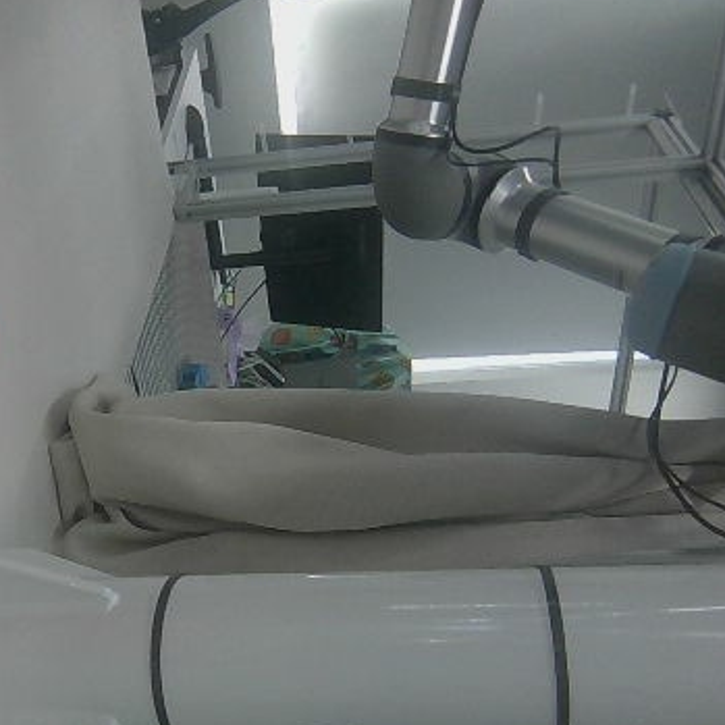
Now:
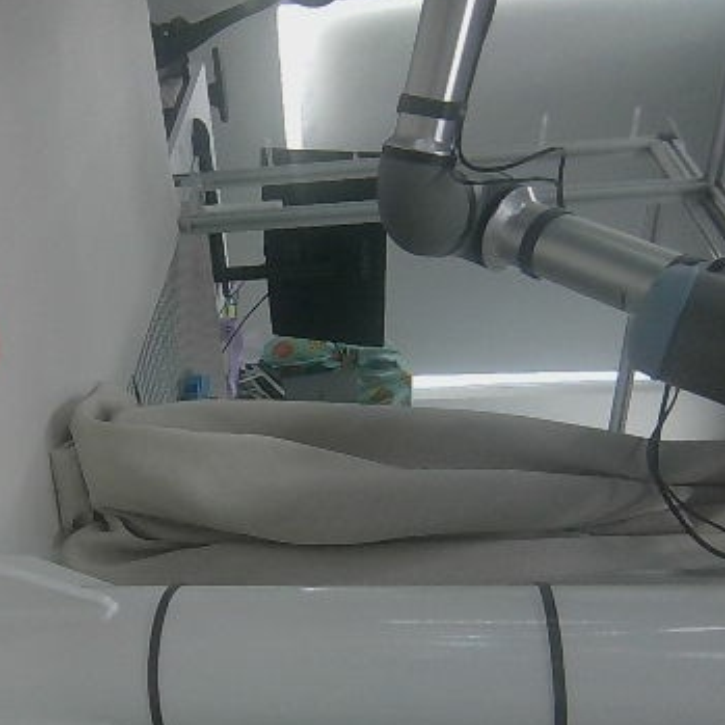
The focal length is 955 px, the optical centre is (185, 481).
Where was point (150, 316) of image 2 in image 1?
[147, 306]
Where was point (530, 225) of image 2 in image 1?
[526, 206]
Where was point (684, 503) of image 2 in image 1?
[685, 483]
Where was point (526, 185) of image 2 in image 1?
[522, 166]
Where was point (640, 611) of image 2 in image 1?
[642, 592]
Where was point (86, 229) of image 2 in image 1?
[80, 220]
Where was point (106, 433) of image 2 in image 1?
[105, 424]
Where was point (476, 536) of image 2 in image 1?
[477, 520]
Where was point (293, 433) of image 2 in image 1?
[292, 420]
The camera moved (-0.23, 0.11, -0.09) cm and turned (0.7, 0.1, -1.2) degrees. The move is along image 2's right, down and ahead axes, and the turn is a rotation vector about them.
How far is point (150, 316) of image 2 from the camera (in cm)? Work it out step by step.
In image 1: (147, 306)
Lens distortion: small
Corrected for the turn = (147, 306) rotated by (-0.7, -0.1, 1.2) degrees = (149, 317)
Shift in x = 149 - 150 = -1 px, too small to triangulate
Depth ≈ 153.7 cm
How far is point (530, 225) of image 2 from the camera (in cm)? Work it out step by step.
In image 1: (526, 206)
Lens distortion: small
Corrected for the turn = (526, 206) rotated by (-0.7, -0.1, 1.2) degrees = (529, 226)
Shift in x = 529 - 530 = -1 px, too small to triangulate
Depth ≈ 120.4 cm
